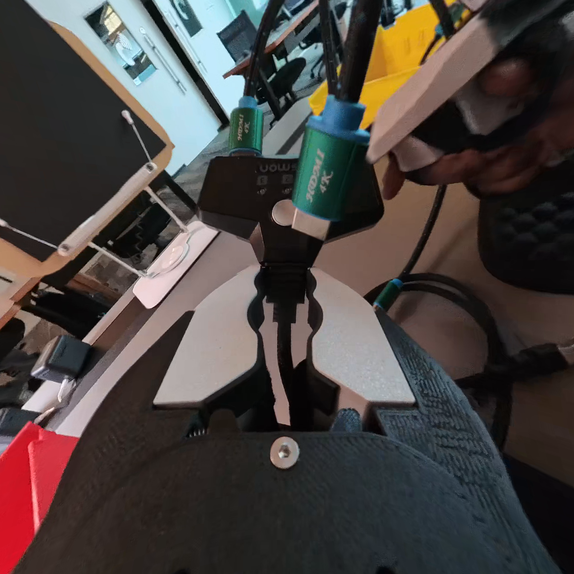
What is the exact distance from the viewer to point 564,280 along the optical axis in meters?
0.167

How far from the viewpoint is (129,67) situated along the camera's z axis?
350.7 centimetres

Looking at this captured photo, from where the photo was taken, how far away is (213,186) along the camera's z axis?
12.5 centimetres

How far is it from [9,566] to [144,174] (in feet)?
1.668

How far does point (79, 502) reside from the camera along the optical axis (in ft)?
0.151

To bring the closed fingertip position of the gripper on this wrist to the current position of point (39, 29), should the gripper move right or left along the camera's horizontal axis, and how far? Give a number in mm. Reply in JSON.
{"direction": "left", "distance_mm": 357}

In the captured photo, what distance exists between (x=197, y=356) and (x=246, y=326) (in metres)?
0.019

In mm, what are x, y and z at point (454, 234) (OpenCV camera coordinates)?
(168, -53, 242)

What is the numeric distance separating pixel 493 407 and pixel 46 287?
2536 mm

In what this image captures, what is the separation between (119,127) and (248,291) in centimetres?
48.6

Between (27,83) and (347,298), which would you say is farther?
(27,83)

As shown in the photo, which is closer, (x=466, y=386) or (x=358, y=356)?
(x=358, y=356)

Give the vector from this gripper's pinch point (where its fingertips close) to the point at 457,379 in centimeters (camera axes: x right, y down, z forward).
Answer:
(12.3, 7.6, 3.0)

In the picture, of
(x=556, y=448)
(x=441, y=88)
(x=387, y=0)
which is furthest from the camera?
(x=387, y=0)

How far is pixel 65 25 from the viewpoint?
300.3 cm

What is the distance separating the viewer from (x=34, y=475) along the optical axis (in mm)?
188

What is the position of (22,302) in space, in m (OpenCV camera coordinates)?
(-1.407, 0.083, 1.280)

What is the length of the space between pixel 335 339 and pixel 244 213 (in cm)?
7.9

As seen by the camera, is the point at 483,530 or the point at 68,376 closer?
the point at 483,530

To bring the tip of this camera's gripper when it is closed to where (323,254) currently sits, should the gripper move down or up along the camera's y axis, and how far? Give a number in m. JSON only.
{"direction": "up", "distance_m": 0.033}

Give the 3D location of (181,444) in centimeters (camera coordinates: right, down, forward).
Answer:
(-2.2, 3.3, 5.1)

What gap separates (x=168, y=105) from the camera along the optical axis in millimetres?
3936

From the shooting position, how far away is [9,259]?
364mm

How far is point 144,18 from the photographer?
11.379ft

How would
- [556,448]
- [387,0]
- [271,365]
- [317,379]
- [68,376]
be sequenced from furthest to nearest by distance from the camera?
[387,0], [68,376], [271,365], [556,448], [317,379]

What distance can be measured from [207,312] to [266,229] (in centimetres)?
5.3

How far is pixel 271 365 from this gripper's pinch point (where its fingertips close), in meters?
0.154
